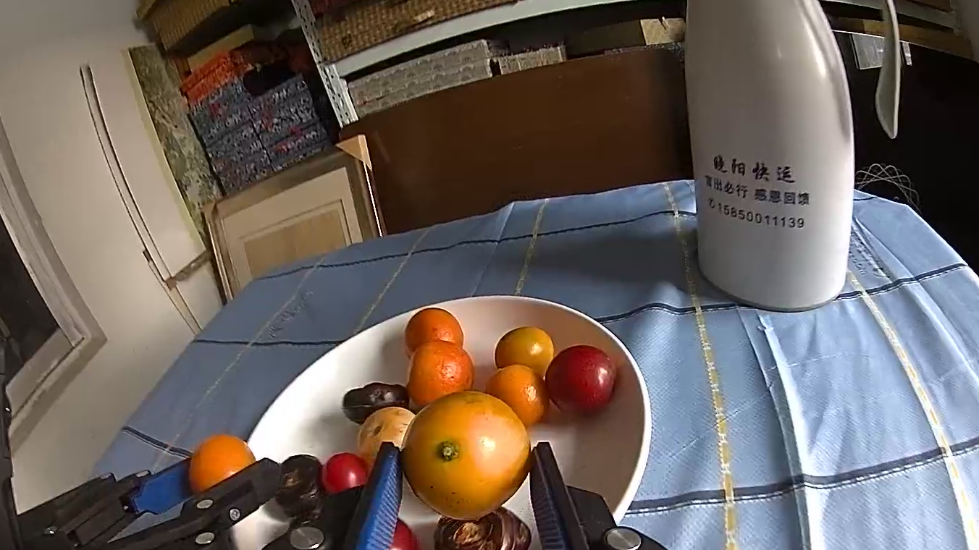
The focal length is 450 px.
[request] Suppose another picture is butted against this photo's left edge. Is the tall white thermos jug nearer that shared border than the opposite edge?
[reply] no
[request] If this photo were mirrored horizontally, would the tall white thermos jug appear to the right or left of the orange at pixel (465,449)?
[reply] left
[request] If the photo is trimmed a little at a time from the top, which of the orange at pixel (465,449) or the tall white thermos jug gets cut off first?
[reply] the tall white thermos jug
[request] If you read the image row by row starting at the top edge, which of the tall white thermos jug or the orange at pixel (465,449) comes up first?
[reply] the tall white thermos jug
